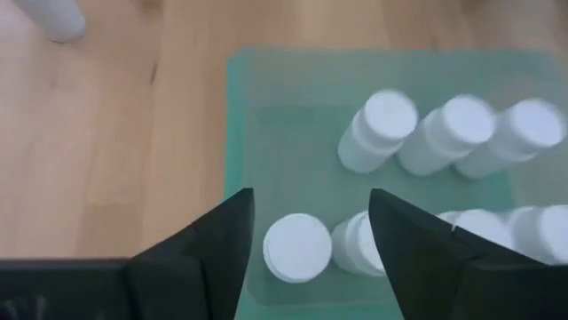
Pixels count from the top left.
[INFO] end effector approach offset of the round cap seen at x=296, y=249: 33 millimeters
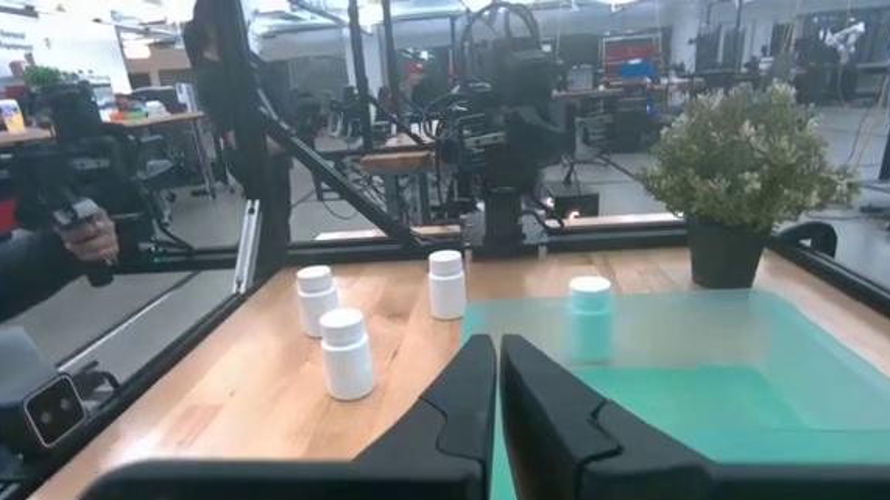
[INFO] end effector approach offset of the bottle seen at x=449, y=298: 421 millimeters
